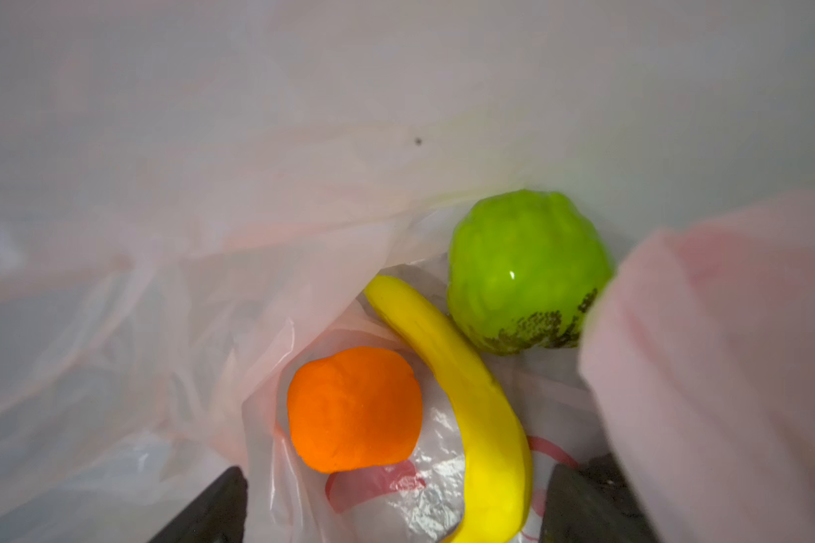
gripper opening for the tangerine @ [354, 411] (centimeters):
6.8
lens-to-tangerine @ [354, 411] distance (centimeters):
15.4
viewer distance to the banana @ [475, 411] (centimeters):
17.0
